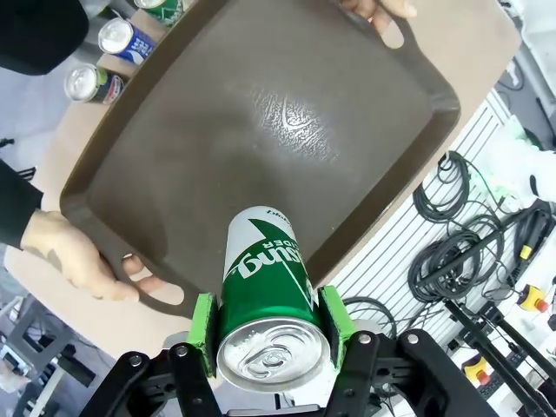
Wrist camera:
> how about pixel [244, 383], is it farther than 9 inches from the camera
No.
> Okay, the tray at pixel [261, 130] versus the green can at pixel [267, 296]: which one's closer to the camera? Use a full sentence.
Of the tray at pixel [261, 130] and the green can at pixel [267, 296], the camera is closer to the green can.
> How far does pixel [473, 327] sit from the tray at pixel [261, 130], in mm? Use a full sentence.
The Euclidean distance from the tray at pixel [261, 130] to pixel [473, 327] measures 706 millimetres.
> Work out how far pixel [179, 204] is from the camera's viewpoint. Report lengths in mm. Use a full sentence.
Looking through the camera, pixel [179, 204] is about 343 millimetres away.
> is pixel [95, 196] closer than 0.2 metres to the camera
No.
